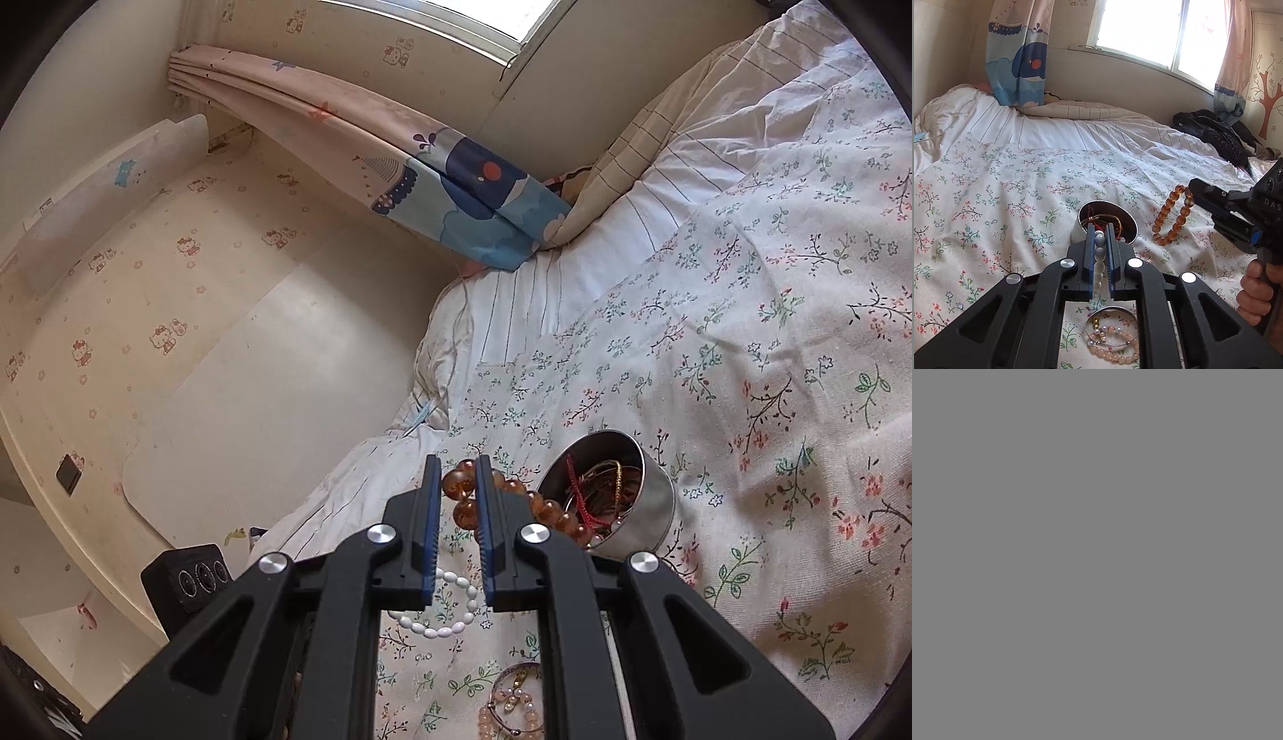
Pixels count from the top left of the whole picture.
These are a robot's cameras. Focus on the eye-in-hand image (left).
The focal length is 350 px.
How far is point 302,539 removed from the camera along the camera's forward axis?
57.2 centimetres

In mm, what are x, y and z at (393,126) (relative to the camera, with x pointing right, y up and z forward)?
(-188, 737, 800)

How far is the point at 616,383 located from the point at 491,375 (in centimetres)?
38.9

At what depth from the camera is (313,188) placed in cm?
120.5

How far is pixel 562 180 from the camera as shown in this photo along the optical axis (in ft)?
2.794

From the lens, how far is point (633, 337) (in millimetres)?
345

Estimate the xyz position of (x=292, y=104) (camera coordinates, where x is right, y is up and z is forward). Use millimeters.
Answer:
(-545, 913, 784)

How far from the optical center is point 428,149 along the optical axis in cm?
82.0

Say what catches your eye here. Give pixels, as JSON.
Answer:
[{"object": "amber bead bracelet", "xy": [462, 501]}]

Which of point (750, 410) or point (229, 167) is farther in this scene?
point (229, 167)

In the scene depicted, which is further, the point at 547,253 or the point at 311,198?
the point at 311,198

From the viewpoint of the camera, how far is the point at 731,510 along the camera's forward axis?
5.70 inches

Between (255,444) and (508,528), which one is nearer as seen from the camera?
(508,528)

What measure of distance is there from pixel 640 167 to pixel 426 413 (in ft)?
2.432

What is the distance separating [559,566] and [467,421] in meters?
0.580

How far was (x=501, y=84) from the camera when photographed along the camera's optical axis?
725mm

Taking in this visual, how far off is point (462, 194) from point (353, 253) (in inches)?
19.44

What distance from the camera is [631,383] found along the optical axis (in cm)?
29.7
